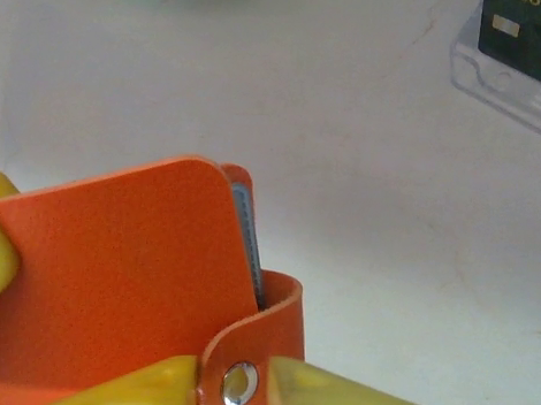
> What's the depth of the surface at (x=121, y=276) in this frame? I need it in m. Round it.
Roughly 0.08 m.
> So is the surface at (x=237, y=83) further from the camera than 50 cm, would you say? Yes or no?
No.
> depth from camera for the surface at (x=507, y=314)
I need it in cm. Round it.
Roughly 21 cm.
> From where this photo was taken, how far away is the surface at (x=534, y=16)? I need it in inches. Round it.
Roughly 7 in.
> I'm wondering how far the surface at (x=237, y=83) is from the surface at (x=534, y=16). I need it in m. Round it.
Roughly 0.16 m.
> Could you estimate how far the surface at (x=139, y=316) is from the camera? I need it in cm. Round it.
Roughly 8 cm.
